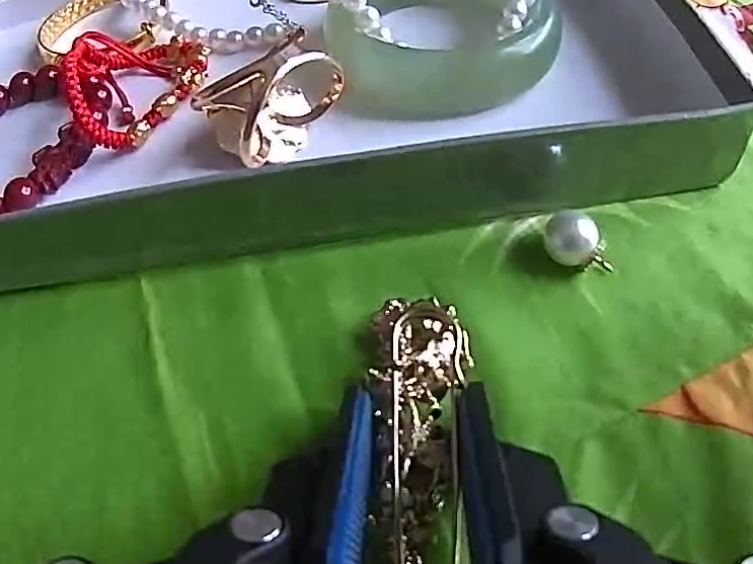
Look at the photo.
Let me know whether the loose pearl located at [571, 237] exceeds 3 centimeters in width.
Nope
How far from the camera would you say the loose pearl located at [571, 237] is (cm)? Roughly is fine. Leave out the unit.
15
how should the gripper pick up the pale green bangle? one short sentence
Grip it gently by the rim and don't knock it, since it may crack.
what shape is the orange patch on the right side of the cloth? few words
pointed, like a triangle
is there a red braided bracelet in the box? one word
yes
